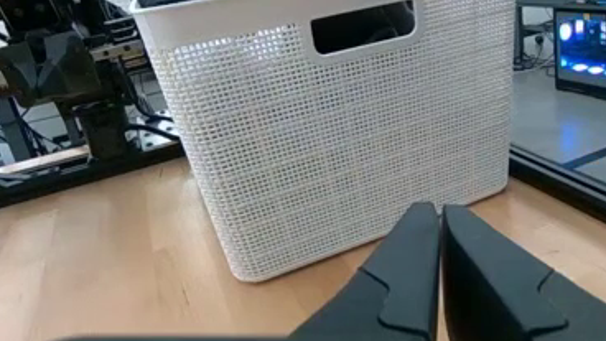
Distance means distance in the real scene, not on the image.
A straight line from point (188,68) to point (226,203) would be 10.3cm long.
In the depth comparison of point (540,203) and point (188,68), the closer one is point (188,68).
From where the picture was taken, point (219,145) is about 38.9cm away.
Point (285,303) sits 40.5cm from the camera.
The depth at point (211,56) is 36.2cm.
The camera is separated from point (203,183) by 40.2cm.
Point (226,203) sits 40.7cm from the camera.
